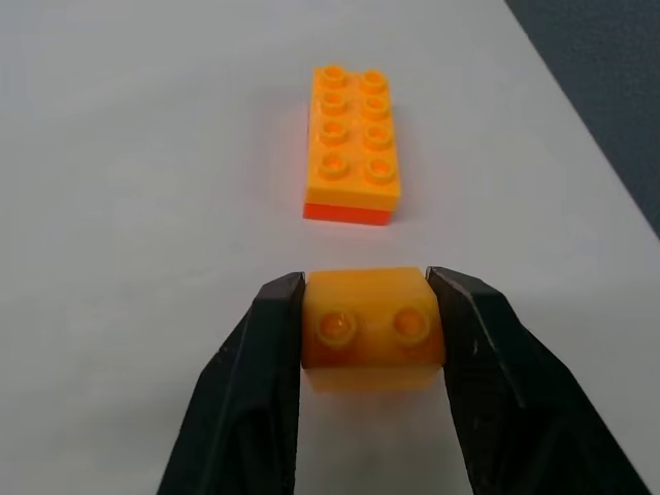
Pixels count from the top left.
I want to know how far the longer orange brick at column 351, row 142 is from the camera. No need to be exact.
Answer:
around 6 inches
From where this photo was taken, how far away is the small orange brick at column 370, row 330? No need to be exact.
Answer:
around 3 inches
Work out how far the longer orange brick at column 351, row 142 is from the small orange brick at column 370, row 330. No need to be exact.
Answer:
around 3 inches
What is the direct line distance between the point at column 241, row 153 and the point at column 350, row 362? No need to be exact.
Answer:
around 4 inches
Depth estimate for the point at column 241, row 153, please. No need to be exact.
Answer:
around 6 inches
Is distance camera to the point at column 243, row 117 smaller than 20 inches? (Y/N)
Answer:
Y
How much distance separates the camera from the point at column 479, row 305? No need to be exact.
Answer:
around 3 inches
